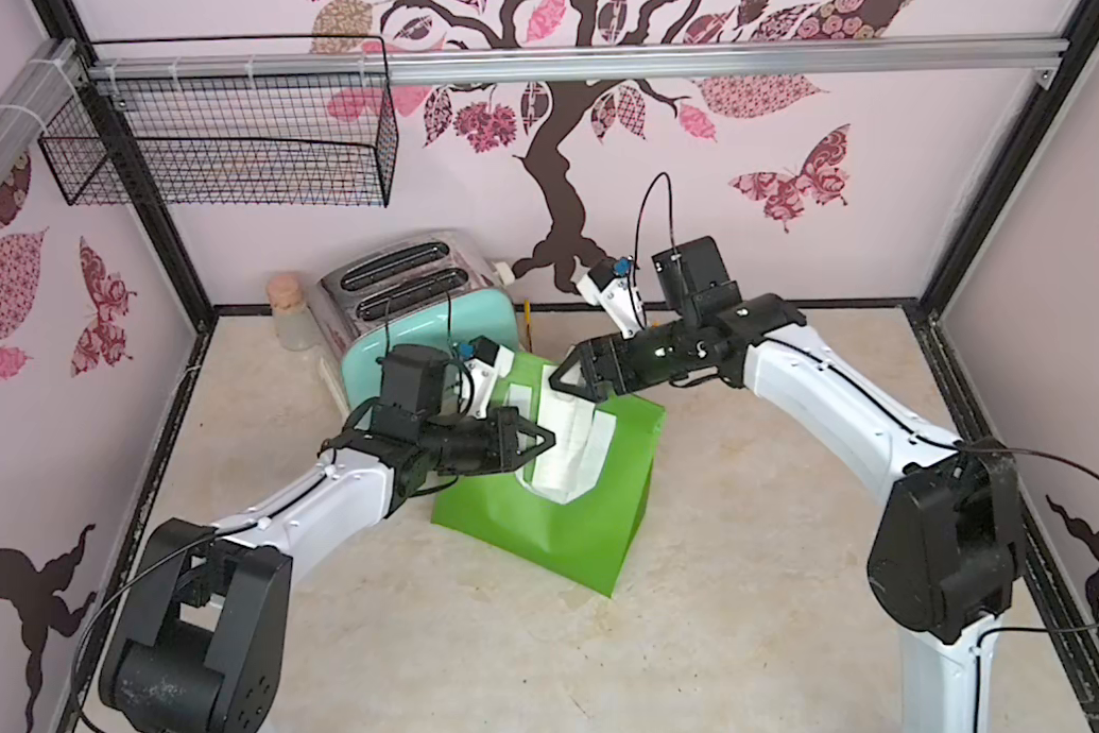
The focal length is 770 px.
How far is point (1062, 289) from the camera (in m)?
0.856
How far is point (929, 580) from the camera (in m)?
0.529
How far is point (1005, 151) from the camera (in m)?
1.050
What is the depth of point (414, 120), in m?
1.028
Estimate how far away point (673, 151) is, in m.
1.077
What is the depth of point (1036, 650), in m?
0.888
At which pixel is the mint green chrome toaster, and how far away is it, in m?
(439, 288), 1.004 m
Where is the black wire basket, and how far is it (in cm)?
(113, 141), 97.8 cm
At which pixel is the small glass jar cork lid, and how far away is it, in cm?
(289, 291), 110.5 cm
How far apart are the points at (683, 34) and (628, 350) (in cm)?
42.4
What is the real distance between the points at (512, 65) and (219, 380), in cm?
62.0
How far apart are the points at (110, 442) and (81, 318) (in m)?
0.166
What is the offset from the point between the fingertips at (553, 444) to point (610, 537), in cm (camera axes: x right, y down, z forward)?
6.3, 10.4, -0.9
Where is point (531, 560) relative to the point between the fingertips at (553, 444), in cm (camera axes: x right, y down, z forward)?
-2.6, 13.7, 2.3
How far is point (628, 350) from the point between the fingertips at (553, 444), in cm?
14.7
